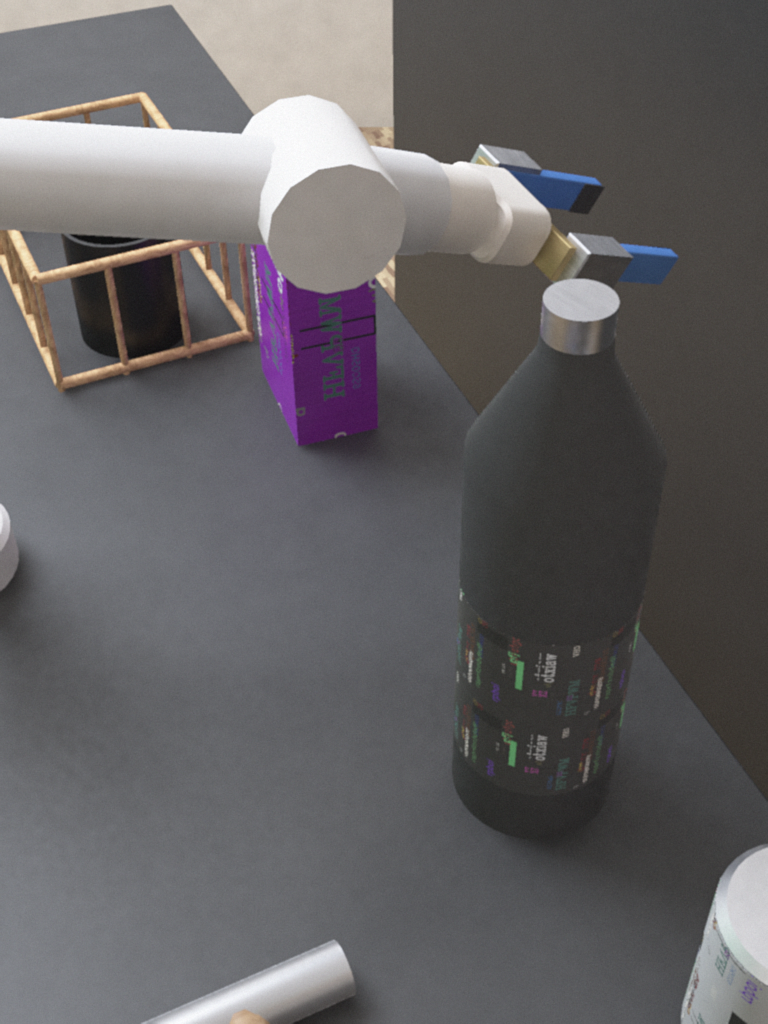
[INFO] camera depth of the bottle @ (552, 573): 561 mm
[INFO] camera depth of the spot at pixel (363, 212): 627 mm
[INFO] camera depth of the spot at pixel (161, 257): 978 mm
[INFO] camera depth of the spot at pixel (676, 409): 1261 mm
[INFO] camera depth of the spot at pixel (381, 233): 638 mm
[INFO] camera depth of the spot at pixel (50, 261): 1124 mm
